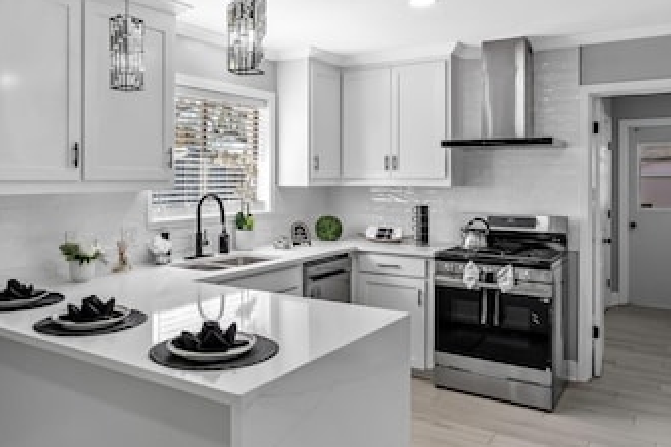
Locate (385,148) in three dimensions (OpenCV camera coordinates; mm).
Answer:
(383, -606, 4829)

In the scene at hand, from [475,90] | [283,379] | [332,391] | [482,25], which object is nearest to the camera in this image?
[283,379]

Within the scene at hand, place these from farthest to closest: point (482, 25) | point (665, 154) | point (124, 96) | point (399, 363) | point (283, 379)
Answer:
point (665, 154)
point (482, 25)
point (124, 96)
point (399, 363)
point (283, 379)

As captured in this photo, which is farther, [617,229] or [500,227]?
[617,229]

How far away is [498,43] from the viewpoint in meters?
4.35

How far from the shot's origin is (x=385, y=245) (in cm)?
479

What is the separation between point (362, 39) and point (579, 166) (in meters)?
1.78

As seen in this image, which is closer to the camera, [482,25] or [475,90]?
[482,25]

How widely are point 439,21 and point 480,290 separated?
5.79ft

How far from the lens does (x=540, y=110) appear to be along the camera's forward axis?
14.8ft

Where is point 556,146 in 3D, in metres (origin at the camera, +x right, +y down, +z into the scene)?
(1.57, -0.56, 4.43)

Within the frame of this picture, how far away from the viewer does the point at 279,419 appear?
1.84 meters

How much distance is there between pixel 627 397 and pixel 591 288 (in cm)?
72

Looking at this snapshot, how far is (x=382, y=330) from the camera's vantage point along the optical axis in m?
2.30

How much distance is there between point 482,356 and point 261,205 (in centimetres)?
193

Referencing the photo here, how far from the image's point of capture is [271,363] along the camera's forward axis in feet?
5.91

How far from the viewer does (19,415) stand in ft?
8.84

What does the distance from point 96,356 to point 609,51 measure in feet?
12.7

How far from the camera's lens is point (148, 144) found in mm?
3201

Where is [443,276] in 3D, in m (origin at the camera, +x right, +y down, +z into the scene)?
(0.72, 0.34, 4.26)

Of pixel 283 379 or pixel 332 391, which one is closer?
pixel 283 379

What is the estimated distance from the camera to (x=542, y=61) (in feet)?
14.6

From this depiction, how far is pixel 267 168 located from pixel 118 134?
185 cm
